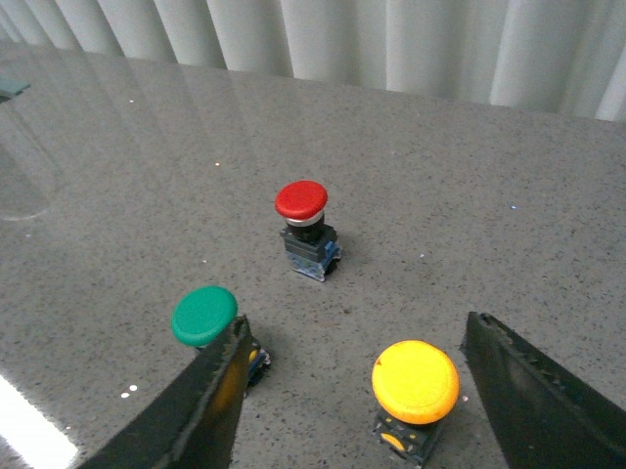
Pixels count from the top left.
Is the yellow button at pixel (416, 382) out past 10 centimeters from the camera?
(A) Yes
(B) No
(A) Yes

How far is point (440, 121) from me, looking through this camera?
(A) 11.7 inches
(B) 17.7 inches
(B) 17.7 inches

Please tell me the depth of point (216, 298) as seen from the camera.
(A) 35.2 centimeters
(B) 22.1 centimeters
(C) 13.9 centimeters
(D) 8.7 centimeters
(B) 22.1 centimeters

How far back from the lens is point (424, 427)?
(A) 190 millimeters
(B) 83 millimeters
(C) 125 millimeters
(A) 190 millimeters

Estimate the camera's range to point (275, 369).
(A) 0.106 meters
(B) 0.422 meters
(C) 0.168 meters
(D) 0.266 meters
(D) 0.266 meters

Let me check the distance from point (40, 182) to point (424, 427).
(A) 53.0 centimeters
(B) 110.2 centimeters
(A) 53.0 centimeters

